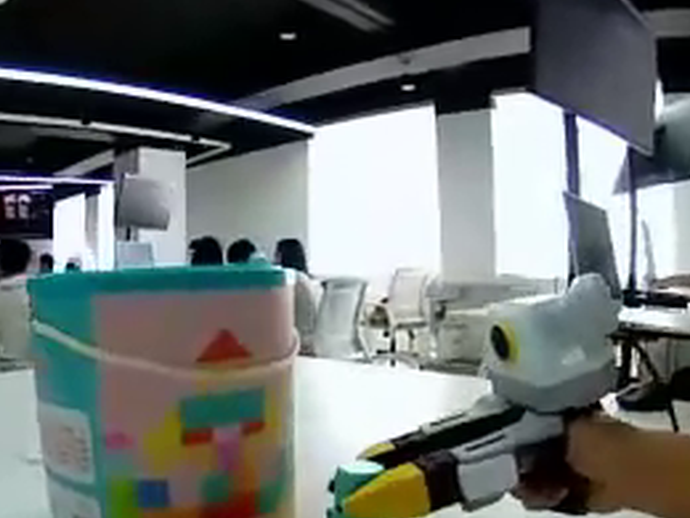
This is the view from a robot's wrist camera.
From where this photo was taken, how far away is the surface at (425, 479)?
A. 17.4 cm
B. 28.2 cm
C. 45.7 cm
B.
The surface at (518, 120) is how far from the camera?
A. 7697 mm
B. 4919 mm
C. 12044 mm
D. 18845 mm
B.
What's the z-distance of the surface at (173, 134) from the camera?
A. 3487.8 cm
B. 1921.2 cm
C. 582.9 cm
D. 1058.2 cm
C.
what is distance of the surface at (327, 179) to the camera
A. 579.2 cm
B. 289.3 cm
A.
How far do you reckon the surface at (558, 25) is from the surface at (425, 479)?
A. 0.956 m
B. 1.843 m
A.
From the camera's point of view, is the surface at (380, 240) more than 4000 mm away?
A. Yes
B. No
A.
